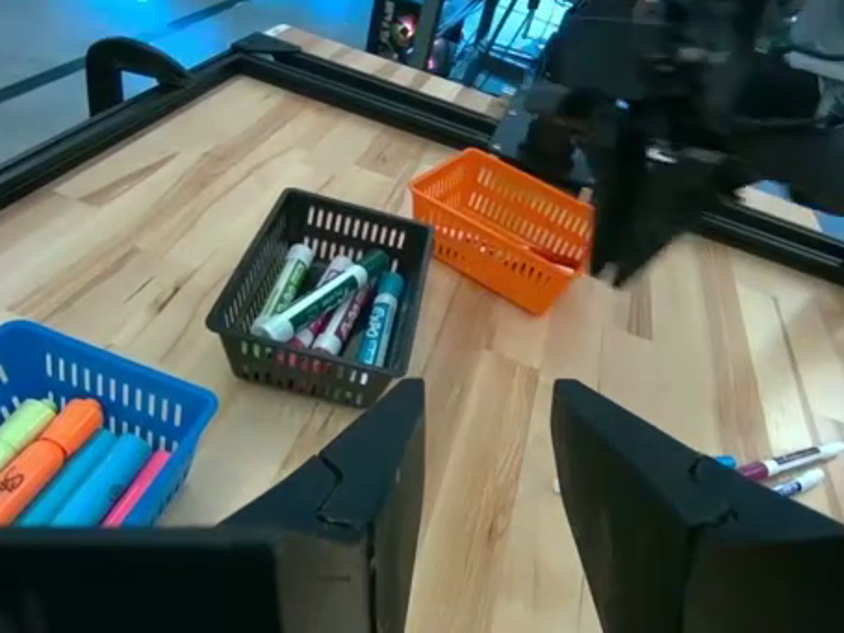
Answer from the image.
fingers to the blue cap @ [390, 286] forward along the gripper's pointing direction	0.314m
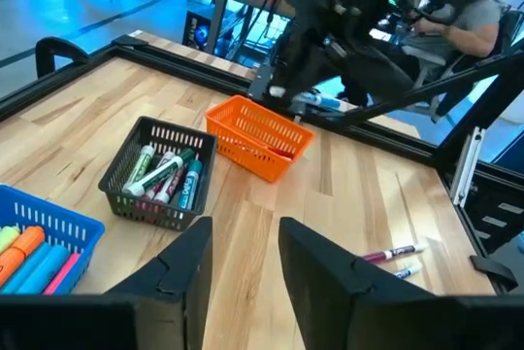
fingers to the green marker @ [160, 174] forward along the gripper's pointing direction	0.271m
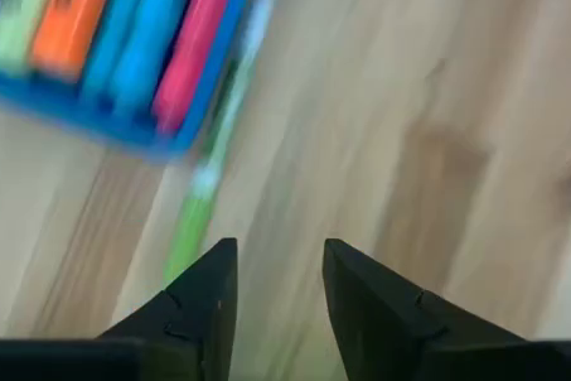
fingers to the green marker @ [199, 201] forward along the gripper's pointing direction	0.067m
